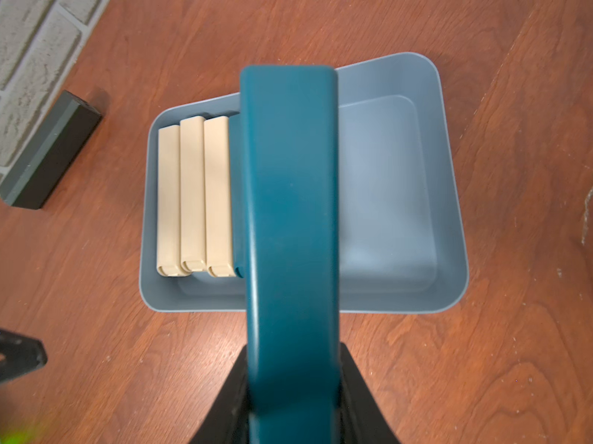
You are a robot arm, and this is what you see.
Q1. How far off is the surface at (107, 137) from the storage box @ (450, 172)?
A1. Around 41.0 cm

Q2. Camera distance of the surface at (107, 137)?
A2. Around 34.2 cm

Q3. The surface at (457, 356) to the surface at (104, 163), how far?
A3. Around 44.3 cm

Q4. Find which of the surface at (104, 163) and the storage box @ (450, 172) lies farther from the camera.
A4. The surface at (104, 163)

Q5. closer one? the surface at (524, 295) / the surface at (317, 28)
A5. The surface at (524, 295)

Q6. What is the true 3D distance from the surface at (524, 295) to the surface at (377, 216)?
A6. Around 12.3 cm

